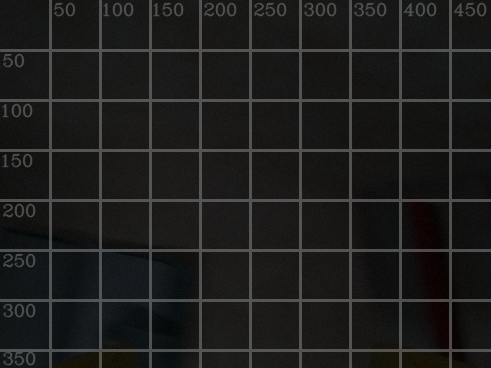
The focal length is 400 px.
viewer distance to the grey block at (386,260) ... 22.9 cm
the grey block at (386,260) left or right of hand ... right
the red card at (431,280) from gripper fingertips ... 16.3 cm
